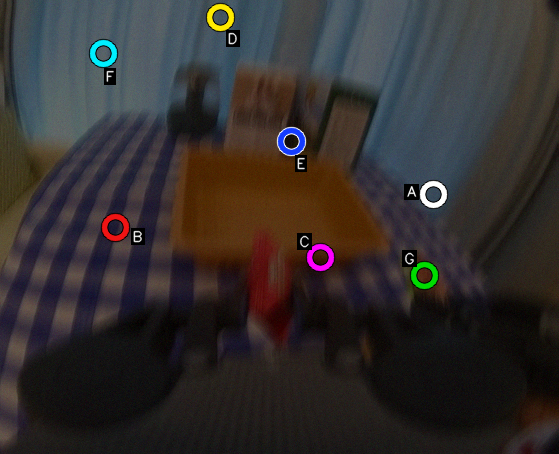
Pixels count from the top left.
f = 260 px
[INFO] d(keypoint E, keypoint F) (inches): 30.7
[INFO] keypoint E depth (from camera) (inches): 24.7
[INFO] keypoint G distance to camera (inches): 7.2
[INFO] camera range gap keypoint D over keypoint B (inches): 11.6
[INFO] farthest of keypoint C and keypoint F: keypoint F
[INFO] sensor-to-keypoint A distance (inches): 38.0
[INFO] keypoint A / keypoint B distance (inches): 44.3
